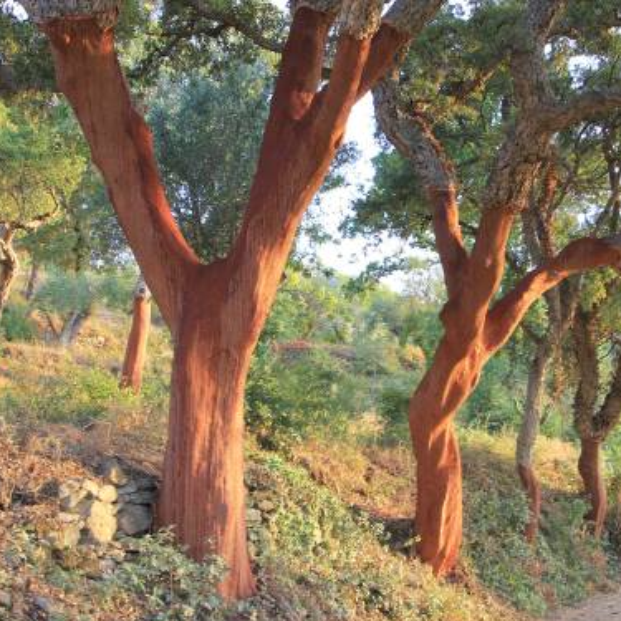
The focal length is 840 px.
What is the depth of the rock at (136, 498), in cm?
754.3
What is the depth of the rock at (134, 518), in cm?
731.6
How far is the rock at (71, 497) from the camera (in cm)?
692.8
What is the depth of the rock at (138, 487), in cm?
764.8
